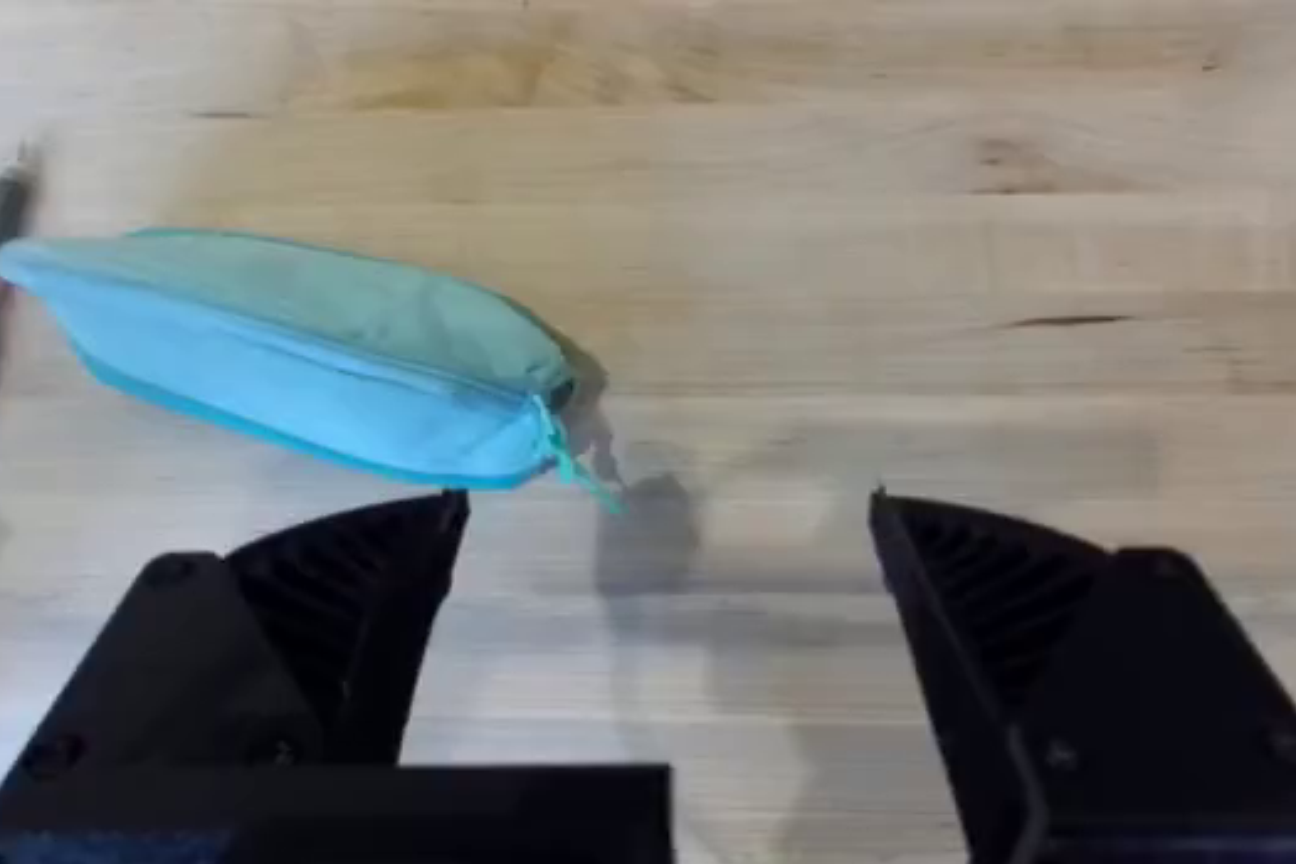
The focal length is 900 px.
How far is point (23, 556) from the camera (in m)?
0.424
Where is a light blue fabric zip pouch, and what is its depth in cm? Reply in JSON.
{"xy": [344, 354], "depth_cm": 32.4}
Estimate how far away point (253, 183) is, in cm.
43.0
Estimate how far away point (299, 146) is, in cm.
43.0
